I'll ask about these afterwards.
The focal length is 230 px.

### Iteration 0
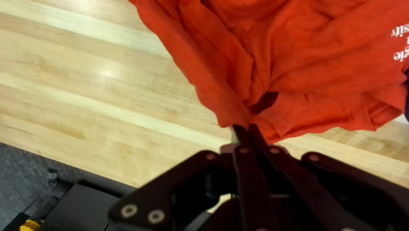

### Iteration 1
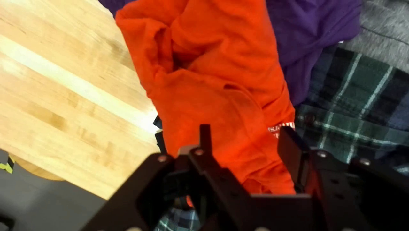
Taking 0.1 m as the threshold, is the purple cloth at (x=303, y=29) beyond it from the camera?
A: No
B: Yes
B
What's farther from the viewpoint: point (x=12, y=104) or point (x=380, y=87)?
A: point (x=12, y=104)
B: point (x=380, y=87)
A
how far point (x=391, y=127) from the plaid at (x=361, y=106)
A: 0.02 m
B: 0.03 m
B
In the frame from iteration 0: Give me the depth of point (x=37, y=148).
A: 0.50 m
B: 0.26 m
A
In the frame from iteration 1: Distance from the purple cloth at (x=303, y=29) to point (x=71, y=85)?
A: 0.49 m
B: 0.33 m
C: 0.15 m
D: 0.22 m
B
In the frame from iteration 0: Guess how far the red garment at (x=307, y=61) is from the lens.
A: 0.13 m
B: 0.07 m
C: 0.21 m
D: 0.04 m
C
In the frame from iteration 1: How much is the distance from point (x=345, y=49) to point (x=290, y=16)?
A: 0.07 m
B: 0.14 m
A
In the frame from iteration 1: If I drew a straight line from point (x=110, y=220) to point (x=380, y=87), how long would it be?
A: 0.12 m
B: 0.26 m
B
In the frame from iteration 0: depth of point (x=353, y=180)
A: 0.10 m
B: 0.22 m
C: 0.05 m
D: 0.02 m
A
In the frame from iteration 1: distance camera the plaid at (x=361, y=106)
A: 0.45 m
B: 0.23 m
B
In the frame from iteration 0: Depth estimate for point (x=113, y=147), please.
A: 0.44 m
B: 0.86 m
A
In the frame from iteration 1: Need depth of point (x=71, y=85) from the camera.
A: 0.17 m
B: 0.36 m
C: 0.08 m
B
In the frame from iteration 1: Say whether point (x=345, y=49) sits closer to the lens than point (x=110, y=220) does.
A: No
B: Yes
A
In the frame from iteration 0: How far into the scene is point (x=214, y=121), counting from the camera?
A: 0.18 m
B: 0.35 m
B
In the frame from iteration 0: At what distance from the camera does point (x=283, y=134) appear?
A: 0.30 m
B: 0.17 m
A
